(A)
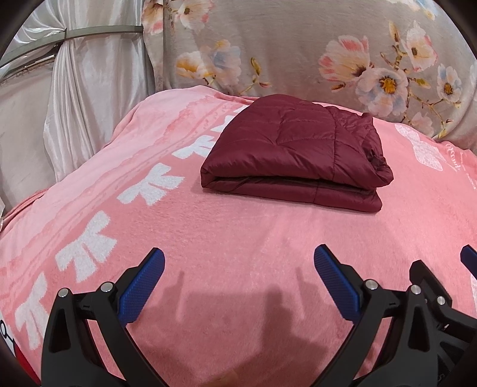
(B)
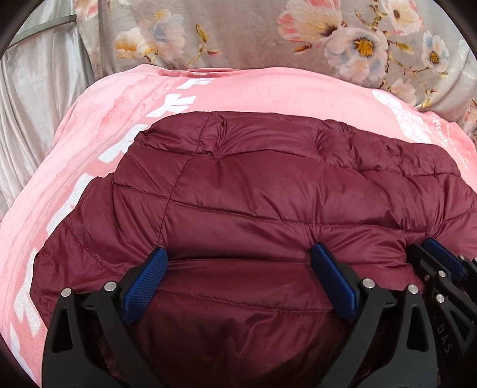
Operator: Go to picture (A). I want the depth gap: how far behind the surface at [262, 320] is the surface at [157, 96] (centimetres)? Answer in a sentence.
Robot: The gap is 45.9 cm.
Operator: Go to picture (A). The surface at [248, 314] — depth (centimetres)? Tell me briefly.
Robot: Looks like 11.7 cm.
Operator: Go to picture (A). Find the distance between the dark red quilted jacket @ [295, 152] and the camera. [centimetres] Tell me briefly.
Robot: About 19.0 cm from the camera.
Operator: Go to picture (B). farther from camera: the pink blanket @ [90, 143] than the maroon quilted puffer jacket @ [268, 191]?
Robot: Yep.
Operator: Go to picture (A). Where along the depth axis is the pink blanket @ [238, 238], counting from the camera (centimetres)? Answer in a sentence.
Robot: It's 18.0 cm away.
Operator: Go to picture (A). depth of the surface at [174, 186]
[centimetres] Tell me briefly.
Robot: About 26.6 cm from the camera.
